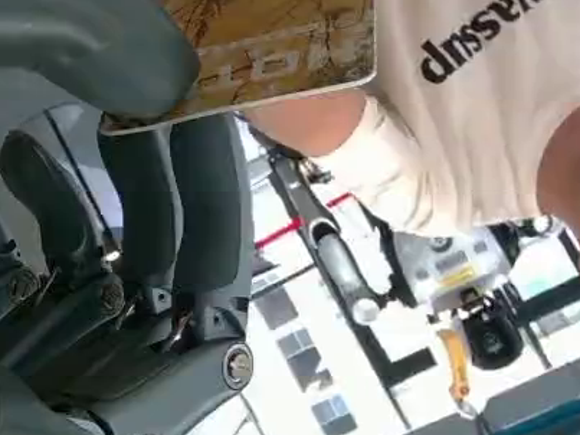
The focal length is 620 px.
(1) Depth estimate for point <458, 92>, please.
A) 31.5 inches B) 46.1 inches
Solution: A
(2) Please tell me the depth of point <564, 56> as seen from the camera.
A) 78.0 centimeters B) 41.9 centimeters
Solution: A
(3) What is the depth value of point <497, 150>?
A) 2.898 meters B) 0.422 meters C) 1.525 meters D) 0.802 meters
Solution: D
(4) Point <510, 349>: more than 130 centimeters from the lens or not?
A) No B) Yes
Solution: B
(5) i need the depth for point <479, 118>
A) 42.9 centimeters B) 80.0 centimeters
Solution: B
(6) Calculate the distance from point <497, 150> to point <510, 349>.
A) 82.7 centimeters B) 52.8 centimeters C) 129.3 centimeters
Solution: C
